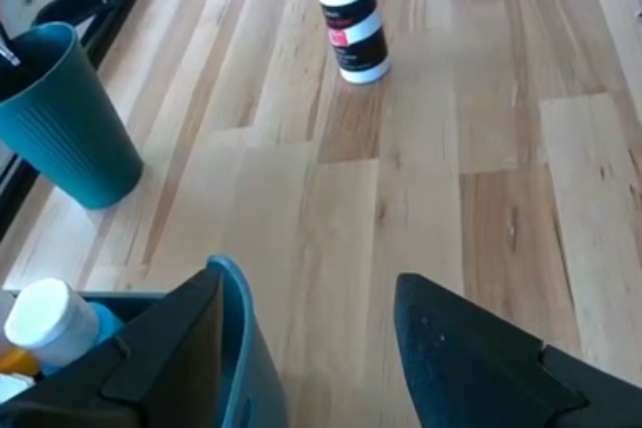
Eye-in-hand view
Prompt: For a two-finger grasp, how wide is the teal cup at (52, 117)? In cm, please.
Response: 6.7 cm

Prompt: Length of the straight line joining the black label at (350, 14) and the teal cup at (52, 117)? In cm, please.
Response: 18.7 cm

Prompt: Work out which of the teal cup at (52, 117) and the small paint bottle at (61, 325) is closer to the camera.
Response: The small paint bottle

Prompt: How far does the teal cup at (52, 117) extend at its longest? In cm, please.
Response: 10.2 cm

